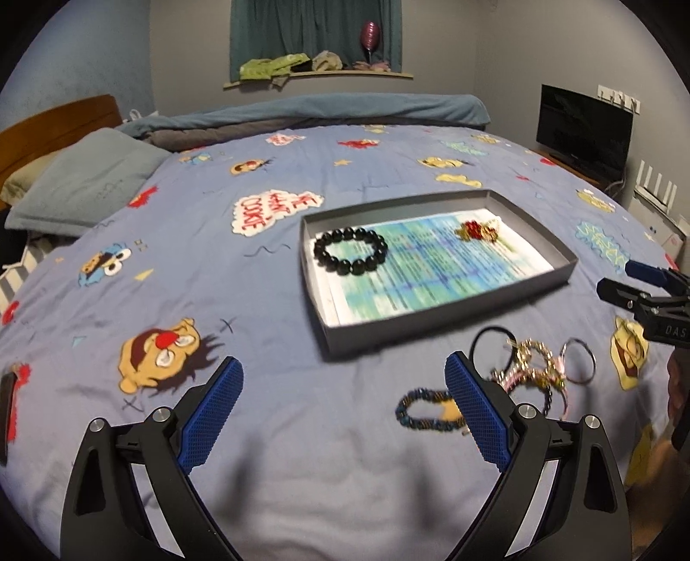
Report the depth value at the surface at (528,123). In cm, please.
131.5 centimeters

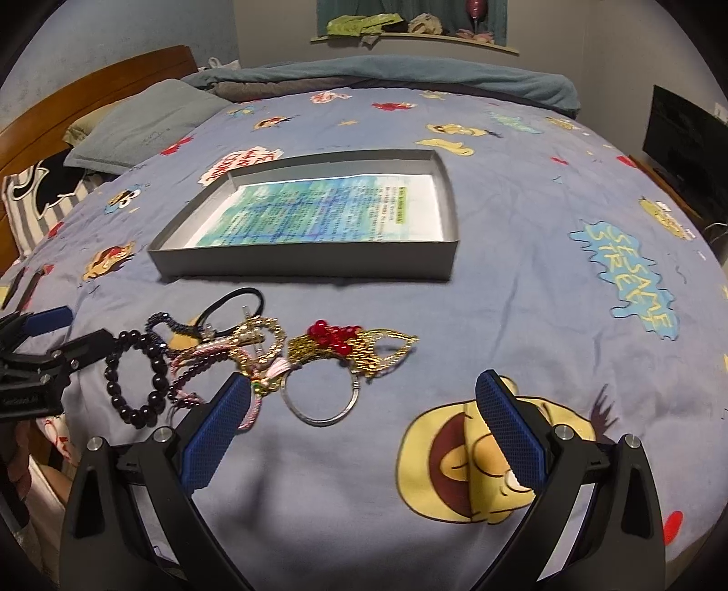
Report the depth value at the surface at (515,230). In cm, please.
23.9 centimeters

